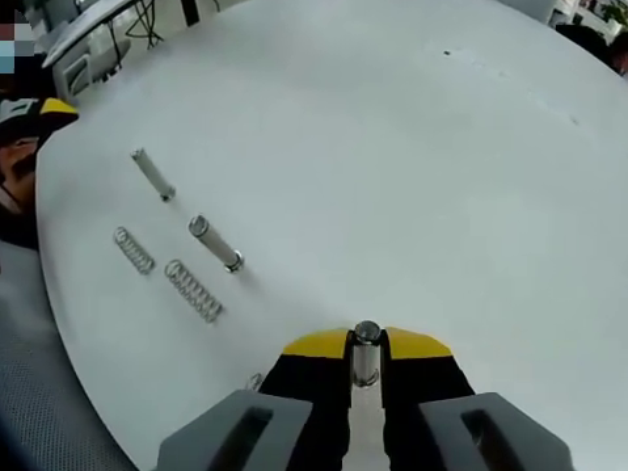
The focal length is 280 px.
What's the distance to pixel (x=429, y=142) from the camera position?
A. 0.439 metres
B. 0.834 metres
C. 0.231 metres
C
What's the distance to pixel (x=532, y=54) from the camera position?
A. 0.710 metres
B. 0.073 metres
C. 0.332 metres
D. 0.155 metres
C
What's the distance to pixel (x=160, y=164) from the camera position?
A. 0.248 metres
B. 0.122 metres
A
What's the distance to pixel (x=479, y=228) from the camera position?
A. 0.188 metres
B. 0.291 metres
A
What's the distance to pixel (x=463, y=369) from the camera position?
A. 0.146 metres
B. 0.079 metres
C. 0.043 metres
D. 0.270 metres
A
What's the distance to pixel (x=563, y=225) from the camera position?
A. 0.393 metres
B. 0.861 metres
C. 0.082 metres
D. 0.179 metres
D
